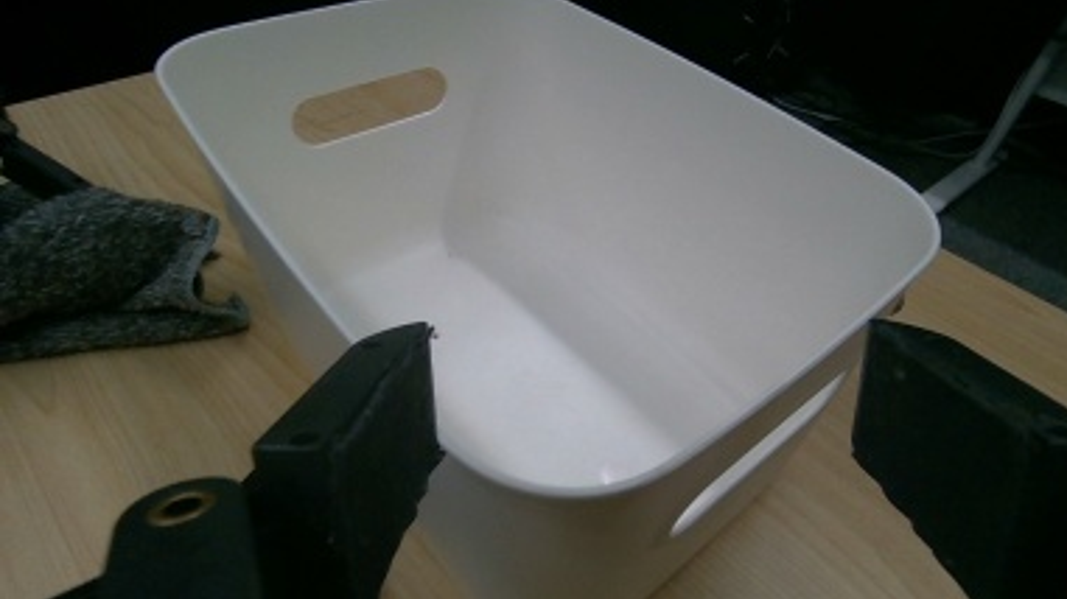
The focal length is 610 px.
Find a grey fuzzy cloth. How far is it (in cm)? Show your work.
Location: (105, 250)
Endpoints: (124, 197), (124, 345)
Size in pixels = 345 - 197 = 148 px
Actual size: about 7.6 cm
Depth = focal length * actual size / size in pixels = 610 * 7.6 / 148 = 31.3 cm
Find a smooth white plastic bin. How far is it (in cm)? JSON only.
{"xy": [648, 250], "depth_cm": 34.3}
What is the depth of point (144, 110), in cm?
46.8
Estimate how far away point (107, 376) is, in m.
0.302
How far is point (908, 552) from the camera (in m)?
0.273
